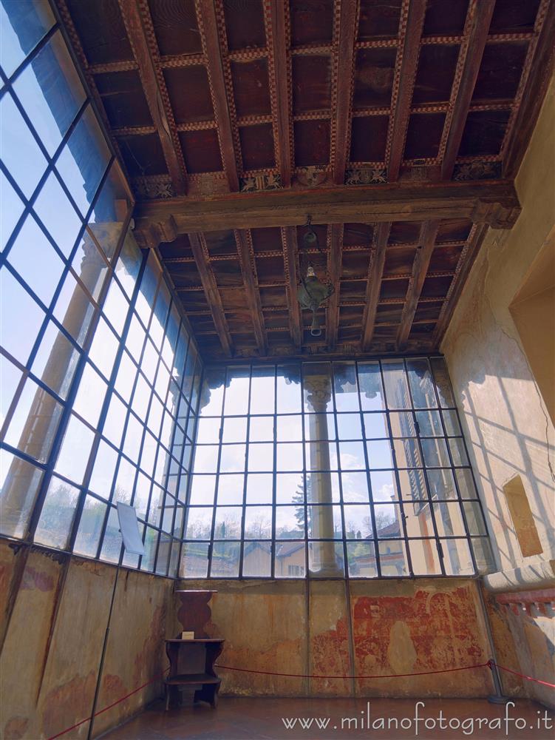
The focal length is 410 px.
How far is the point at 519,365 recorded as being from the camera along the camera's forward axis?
17.5ft

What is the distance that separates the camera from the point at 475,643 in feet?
19.4

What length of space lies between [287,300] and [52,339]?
4597 mm

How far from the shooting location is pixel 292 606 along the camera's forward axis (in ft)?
20.6

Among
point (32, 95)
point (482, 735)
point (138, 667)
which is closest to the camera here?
point (32, 95)

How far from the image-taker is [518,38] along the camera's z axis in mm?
4207

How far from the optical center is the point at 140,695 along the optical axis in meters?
5.03

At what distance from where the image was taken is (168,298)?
705 centimetres

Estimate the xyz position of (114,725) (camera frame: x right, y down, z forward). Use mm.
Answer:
(-1702, 3716, 4297)

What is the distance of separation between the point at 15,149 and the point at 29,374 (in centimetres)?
177

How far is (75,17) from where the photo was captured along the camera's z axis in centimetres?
410

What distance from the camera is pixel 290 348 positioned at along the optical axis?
8758mm

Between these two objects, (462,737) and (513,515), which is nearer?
(462,737)

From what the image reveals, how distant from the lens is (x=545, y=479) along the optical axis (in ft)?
16.4

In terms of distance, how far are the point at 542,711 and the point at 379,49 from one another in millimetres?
7667

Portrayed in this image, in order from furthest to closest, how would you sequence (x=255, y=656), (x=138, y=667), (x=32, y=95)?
(x=255, y=656) > (x=138, y=667) > (x=32, y=95)

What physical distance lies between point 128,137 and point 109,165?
0.46 m

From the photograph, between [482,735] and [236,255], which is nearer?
[482,735]

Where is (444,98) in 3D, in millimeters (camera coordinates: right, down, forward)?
(1905, -3098, 4684)

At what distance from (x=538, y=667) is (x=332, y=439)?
4.22m

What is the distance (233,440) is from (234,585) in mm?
2521

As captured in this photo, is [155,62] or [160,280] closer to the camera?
[155,62]

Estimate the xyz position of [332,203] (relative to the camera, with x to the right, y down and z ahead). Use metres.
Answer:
(0.74, -2.22, 5.47)
